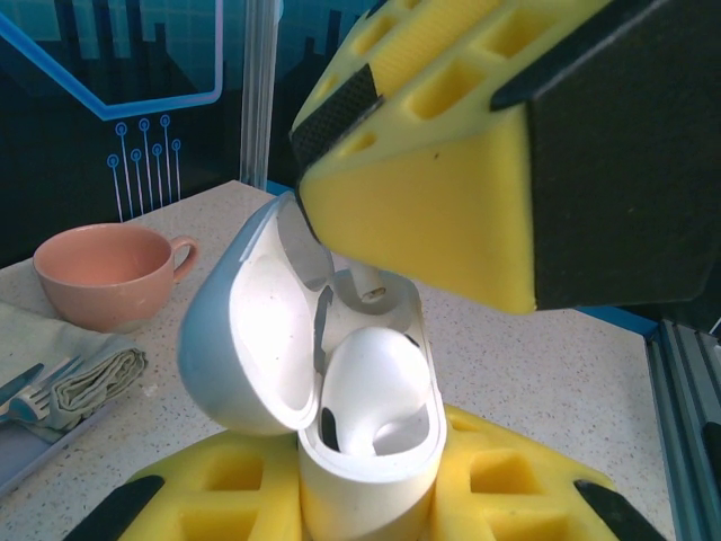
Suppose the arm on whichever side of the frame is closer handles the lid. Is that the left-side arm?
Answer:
yes
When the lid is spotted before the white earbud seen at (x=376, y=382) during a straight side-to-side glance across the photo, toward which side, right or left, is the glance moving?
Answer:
right
